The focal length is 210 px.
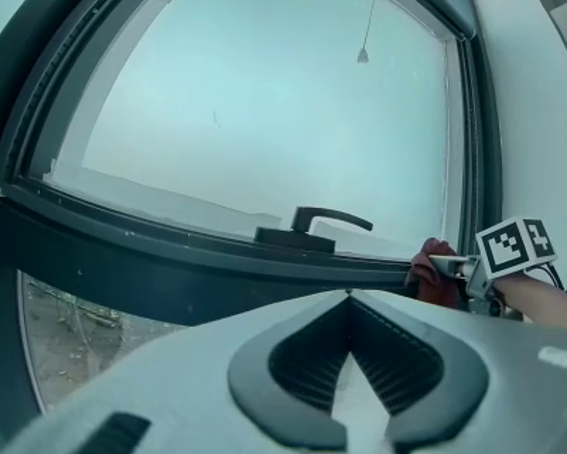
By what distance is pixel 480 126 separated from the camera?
0.357m

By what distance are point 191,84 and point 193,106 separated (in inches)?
1.54

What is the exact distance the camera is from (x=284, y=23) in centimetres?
30.7

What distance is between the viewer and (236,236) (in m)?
0.294

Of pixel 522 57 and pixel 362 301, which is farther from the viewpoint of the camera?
pixel 522 57

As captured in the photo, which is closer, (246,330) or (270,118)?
(246,330)

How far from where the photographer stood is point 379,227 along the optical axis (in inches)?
15.04

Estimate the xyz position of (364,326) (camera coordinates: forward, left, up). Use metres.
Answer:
(0.095, -0.036, -0.049)

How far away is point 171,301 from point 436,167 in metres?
0.574

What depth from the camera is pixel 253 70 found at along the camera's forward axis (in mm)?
305

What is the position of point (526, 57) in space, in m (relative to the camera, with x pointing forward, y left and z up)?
(0.223, -0.652, 0.462)

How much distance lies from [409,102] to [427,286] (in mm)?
415

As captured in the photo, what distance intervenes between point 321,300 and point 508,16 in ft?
3.268

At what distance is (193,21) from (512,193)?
777 mm

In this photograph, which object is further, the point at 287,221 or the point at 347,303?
the point at 287,221

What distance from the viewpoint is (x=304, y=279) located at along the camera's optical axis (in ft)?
0.902

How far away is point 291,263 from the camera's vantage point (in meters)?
0.273

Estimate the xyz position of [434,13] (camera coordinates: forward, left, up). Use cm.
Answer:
(32.6, -40.2, 62.2)

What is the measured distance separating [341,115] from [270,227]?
0.238 meters

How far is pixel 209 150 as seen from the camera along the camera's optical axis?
30.3cm

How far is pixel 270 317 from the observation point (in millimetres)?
93
